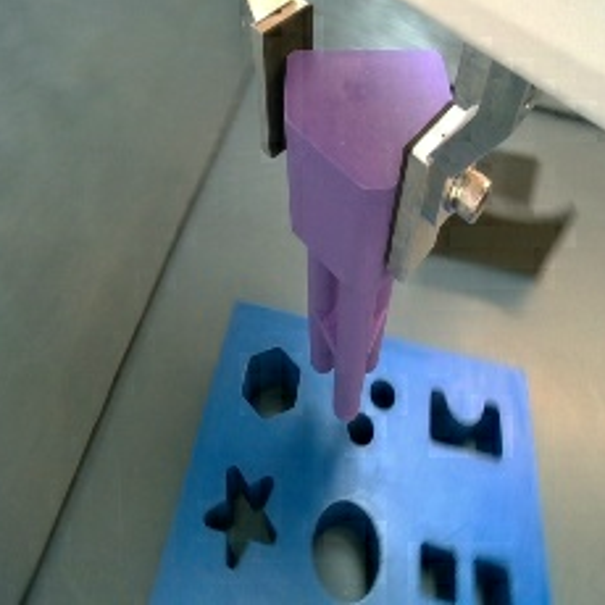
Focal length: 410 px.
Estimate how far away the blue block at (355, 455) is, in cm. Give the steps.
Physical size ≈ 22.7 cm
Endpoints: (195, 455), (532, 455)
Size in the image = 532 - 195 = 337 px
Depth = focal length * physical size / size in the image = 410 * 22.7 / 337 = 27.6 cm
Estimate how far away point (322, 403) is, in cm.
28.9
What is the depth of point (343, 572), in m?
0.280
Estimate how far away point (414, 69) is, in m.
0.146
